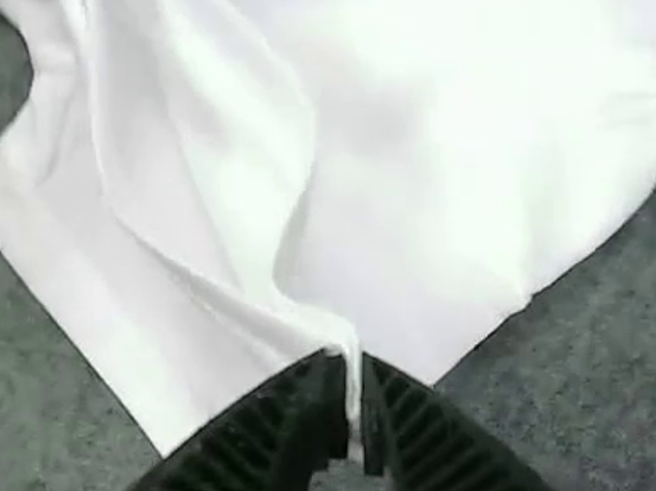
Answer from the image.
Please tell me the depth of the surface at (x=285, y=10) as seen from the camera. -> It's 7.8 inches away.
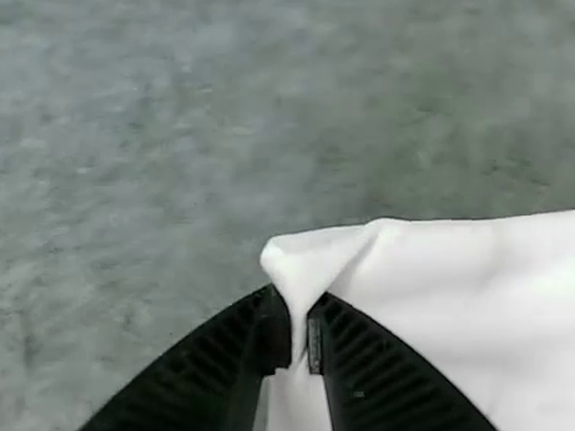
Please tell me the depth of the surface at (x=182, y=330) as seen from the camera. -> It's 7.7 inches away.
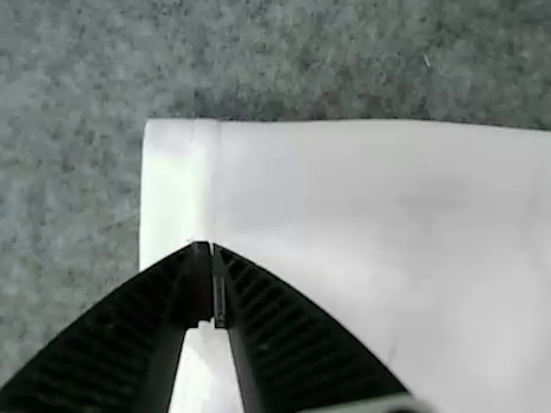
Please tell me the depth of the surface at (x=182, y=212) as seen from the camera. -> It's 5.8 inches away.
